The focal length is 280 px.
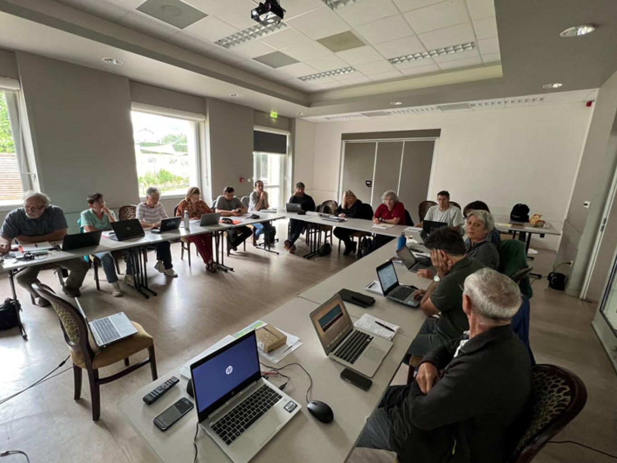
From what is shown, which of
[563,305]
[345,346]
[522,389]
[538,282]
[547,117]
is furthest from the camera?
[547,117]

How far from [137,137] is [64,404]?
4.58 m

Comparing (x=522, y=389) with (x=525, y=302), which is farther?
(x=525, y=302)

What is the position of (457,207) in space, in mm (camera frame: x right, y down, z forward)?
(2304, -371, 4480)

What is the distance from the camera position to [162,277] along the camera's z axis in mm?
3925

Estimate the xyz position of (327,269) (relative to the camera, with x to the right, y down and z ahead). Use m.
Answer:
(0.29, 0.63, 4.61)

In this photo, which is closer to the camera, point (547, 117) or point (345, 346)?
point (345, 346)

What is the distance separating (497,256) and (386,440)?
1.85 metres

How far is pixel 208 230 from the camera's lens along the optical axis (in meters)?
3.79

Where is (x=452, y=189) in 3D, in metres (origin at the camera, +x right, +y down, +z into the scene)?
(3.50, -1.02, 7.02)

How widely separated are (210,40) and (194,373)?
437 cm

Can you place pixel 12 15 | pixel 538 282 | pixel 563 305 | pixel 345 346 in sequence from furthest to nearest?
pixel 538 282, pixel 563 305, pixel 12 15, pixel 345 346

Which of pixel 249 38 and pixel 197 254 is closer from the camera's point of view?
pixel 249 38

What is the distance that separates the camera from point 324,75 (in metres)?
5.25

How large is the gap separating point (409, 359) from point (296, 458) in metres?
1.23

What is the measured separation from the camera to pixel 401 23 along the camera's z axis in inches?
133

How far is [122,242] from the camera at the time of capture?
10.1 ft

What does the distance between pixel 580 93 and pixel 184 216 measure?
22.1 ft

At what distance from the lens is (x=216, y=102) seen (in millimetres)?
5837

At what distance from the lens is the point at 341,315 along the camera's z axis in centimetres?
160

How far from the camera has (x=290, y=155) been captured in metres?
8.19

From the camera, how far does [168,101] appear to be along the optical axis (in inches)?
202

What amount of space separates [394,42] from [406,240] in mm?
2717
